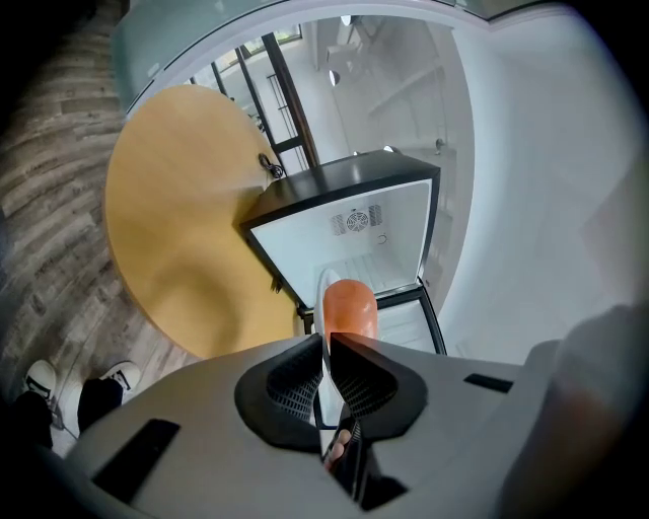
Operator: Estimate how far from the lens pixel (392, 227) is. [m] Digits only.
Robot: 0.56
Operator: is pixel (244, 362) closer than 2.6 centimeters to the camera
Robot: Nope.
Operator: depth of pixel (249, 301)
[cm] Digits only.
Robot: 33
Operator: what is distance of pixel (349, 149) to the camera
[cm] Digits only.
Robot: 336
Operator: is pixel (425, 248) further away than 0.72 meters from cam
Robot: Nope.
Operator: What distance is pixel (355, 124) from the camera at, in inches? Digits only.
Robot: 115
